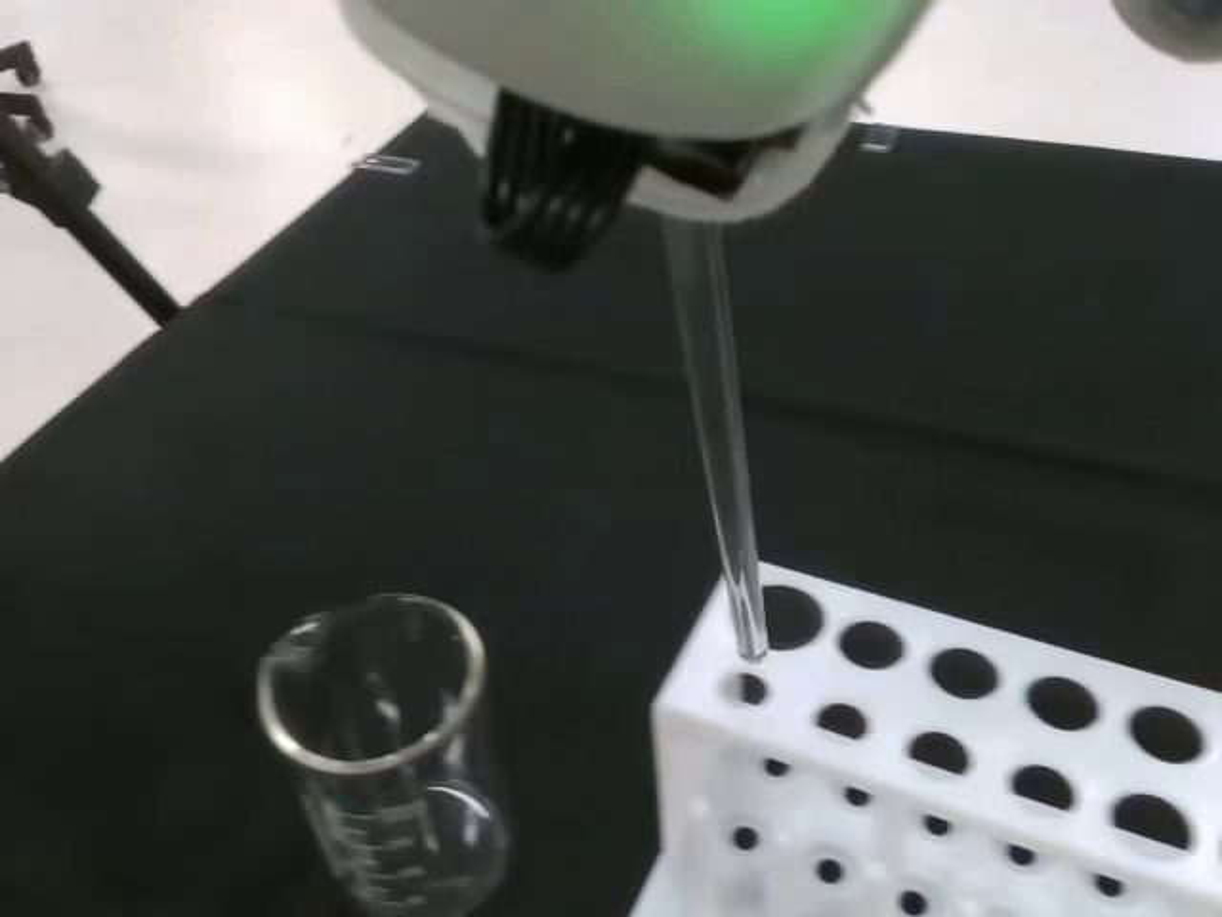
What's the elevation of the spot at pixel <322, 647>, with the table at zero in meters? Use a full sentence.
Measured up from the table, the spot at pixel <322, 647> is at 0.086 m.

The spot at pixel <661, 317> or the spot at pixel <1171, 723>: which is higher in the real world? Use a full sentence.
The one that's higher is the spot at pixel <1171, 723>.

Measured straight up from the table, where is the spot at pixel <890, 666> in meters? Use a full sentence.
The spot at pixel <890, 666> is 0.076 m above the table.

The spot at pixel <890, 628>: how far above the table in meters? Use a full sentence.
The spot at pixel <890, 628> is 0.082 m above the table.

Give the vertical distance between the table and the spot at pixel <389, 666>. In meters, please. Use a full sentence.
Measured up from the table, the spot at pixel <389, 666> is at 0.073 m.

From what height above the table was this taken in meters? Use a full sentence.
The lens's height over the table is 0.378 m.

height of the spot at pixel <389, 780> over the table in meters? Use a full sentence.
Relative to the table, the height of the spot at pixel <389, 780> is 0.088 m.

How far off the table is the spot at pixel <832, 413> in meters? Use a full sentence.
Measured up from the table, the spot at pixel <832, 413> is at 0.000 m.

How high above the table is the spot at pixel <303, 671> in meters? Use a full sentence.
Measured up from the table, the spot at pixel <303, 671> is at 0.085 m.

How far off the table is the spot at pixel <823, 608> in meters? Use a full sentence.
The spot at pixel <823, 608> is 0.084 m above the table.

